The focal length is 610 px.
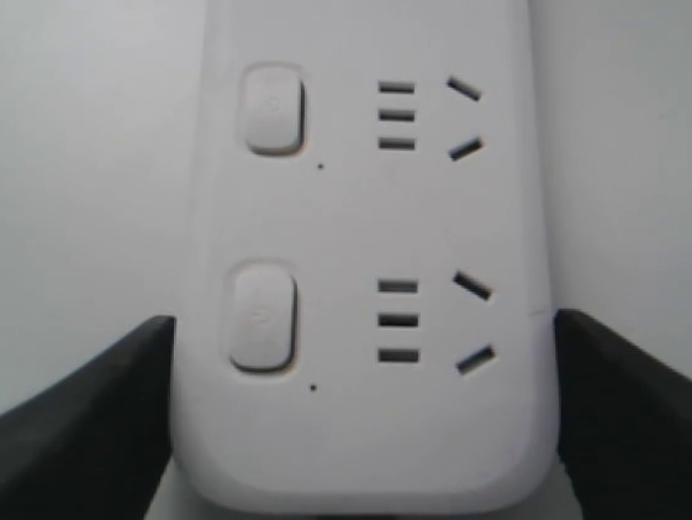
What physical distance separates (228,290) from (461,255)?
0.042 meters

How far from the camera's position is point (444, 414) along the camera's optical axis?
0.339 ft

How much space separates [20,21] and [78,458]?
0.377 ft

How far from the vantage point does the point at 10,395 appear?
12.9 cm

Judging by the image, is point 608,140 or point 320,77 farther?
point 608,140

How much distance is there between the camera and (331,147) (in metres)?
0.113

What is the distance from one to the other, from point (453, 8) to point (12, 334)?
0.114 metres

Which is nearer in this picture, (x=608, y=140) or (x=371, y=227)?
(x=371, y=227)

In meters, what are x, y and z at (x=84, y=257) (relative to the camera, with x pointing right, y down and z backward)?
(-0.058, -0.001, -0.137)

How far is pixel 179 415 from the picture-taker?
0.104 meters

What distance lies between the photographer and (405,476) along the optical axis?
0.101 meters

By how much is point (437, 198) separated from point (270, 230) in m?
0.031

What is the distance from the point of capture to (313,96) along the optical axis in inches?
4.54

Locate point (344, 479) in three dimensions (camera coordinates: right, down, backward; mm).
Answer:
(0, 35, -100)

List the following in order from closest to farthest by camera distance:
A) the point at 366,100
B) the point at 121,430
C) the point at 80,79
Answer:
the point at 121,430, the point at 366,100, the point at 80,79

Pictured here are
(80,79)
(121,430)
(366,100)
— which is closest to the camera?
(121,430)

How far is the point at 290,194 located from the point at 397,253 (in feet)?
0.073

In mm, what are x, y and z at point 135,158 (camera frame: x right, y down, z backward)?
(-49, -24, -142)

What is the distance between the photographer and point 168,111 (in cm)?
14.5

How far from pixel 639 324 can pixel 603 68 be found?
67 mm

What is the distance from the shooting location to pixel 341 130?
0.373ft

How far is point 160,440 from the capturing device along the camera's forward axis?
4.23 inches
